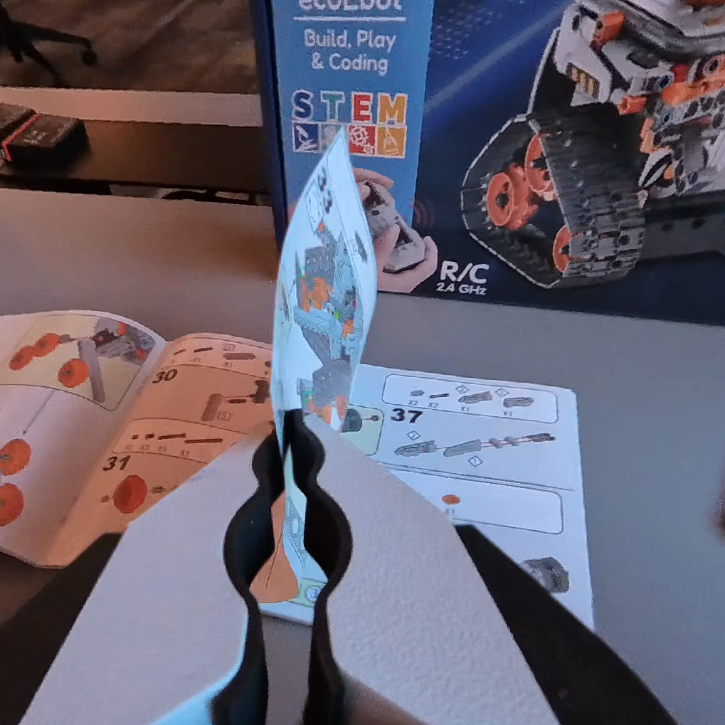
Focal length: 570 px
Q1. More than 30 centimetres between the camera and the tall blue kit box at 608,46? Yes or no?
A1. no

